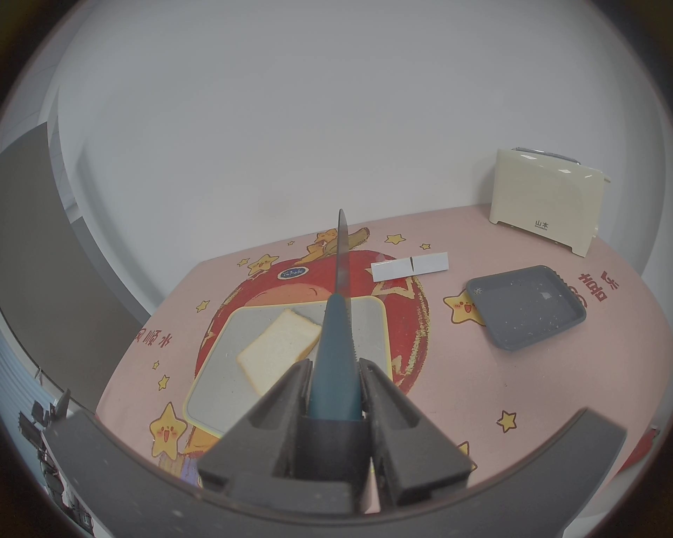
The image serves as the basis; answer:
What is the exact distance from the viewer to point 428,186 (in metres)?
0.385

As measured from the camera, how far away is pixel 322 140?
346 mm

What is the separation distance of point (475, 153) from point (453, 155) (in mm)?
61

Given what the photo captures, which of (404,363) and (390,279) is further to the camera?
(390,279)

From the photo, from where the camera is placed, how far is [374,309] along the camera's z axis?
22.6cm

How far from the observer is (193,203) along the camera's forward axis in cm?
43.8

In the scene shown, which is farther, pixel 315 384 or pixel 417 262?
pixel 417 262

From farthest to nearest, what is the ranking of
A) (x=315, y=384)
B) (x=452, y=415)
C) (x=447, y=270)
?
(x=447, y=270) → (x=452, y=415) → (x=315, y=384)

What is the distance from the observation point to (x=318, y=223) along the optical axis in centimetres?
46.5

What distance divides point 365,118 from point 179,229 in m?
0.650

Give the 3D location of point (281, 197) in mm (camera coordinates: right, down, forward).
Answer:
(-136, -180, 427)

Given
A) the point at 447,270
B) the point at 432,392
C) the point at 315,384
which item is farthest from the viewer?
the point at 447,270

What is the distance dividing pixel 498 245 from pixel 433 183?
21.3cm

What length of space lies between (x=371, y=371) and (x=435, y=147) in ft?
1.504

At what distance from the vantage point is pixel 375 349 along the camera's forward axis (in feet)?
0.601

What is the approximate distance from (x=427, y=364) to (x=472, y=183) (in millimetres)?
450

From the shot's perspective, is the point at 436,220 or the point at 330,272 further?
the point at 436,220

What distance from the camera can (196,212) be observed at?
456 millimetres

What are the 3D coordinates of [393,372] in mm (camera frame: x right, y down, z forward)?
(57, 102, 160)

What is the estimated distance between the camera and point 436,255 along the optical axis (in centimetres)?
24.2

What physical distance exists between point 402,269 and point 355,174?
259 millimetres

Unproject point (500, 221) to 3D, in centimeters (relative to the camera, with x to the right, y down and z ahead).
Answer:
(36.1, -10.4, 30.8)

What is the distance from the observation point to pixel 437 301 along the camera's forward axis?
212 mm
